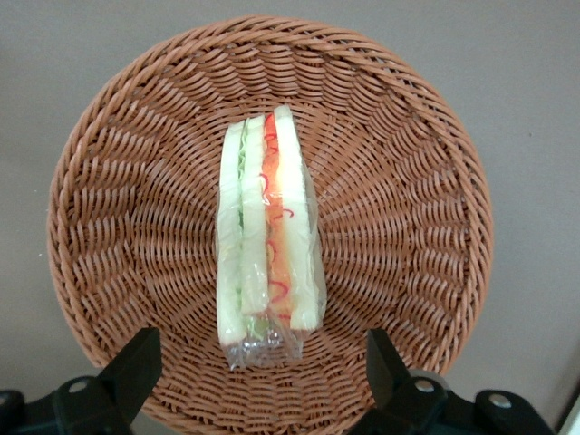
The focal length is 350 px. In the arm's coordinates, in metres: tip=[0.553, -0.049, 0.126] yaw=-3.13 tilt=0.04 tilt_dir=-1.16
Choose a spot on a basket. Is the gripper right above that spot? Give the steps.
Basket: pixel (390, 153)
Spot straight below the gripper: (266, 334)
Gap right in the image ≈ 0.084 m
Gap up in the image ≈ 0.089 m
Image right, in the arm's axes = (cos(yaw), sin(yaw)) = (cos(-3.13), sin(-3.13)) = (-1.000, -0.012)
Image up, in the arm's axes = (-sin(yaw), cos(yaw)) = (0.012, -1.000)
Move = gap right × image right + gap up × image up = 0.084 × (-1.000, -0.012) + 0.089 × (0.012, -1.000) = (-0.083, -0.090) m
Goal = tip + move = (0.553, -0.049) + (-0.083, -0.090) = (0.470, -0.139) m
Distance to move = √((-0.083)² + (-0.090)²) = 0.122 m
Lined up (within 0.02 m)? 0.122 ≥ 0.02, so no
